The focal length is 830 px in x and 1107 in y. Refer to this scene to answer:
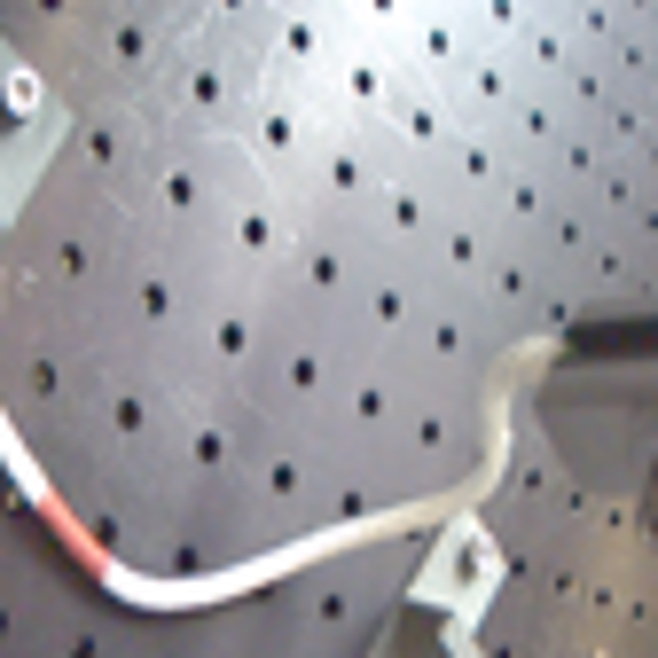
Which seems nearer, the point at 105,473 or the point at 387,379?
the point at 105,473

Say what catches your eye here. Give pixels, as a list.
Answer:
- cable [285, 560]

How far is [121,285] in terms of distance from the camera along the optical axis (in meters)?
0.222

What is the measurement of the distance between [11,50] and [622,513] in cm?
26.5

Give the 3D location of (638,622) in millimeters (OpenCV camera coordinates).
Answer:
(132, 95, 328)

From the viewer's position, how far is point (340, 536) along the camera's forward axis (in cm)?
23.0

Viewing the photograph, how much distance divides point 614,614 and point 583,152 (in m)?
0.145

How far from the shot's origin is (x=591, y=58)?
32.6 centimetres

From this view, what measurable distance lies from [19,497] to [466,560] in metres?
0.149

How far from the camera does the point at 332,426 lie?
0.254 m

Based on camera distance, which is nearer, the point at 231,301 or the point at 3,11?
the point at 3,11

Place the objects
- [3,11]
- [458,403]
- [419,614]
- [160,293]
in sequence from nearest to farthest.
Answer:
[3,11], [160,293], [419,614], [458,403]

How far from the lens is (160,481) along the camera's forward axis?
225 millimetres

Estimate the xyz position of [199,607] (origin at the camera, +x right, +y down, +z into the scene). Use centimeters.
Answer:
(-3.7, 5.9, 22.9)

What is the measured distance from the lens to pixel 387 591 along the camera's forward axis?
0.861 feet

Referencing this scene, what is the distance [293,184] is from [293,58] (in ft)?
0.099

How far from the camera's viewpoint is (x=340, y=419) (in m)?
0.256

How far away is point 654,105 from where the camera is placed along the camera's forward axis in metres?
0.347
